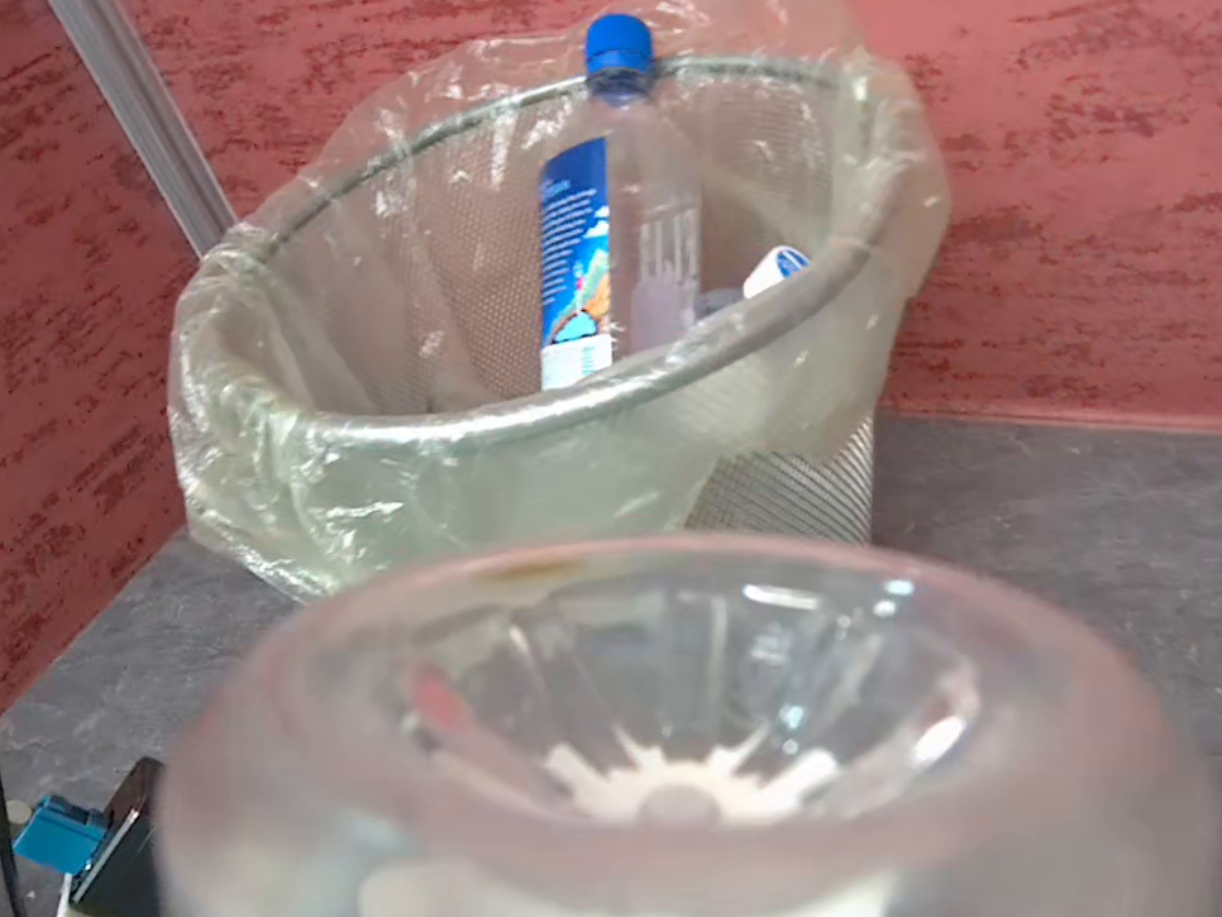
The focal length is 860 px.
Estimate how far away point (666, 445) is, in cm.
23.9
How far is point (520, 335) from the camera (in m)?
0.46
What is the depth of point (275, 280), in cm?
34.8
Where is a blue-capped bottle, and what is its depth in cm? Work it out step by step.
Location: (624, 195)
Edge pixels: (540, 201), (700, 201)
Size in pixels = 700 - 540 = 160 px
Actual size ≈ 6.9 cm
Depth = focal length * actual size / size in pixels = 860 * 6.9 / 160 = 37.1 cm
